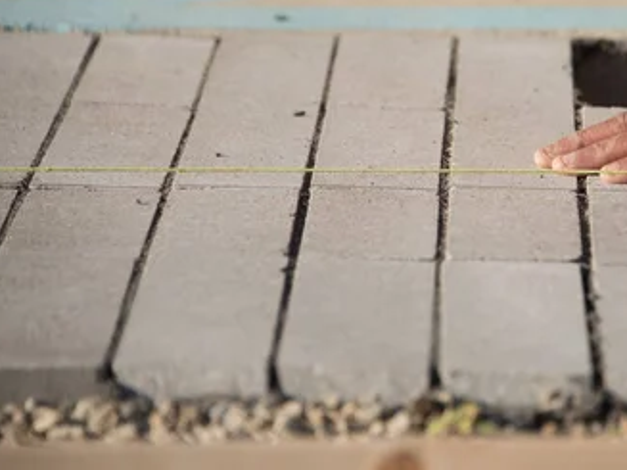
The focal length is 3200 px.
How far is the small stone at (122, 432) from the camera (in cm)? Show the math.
Edges: (104, 438), (138, 430)
Physical size: about 6.0 cm
Apparent size = sqrt((138 - 104)^2 + (438 - 430)^2) = 35 px
Depth = focal length * physical size / apparent size = 3200 * 6.0 / 35 = 548.6 cm
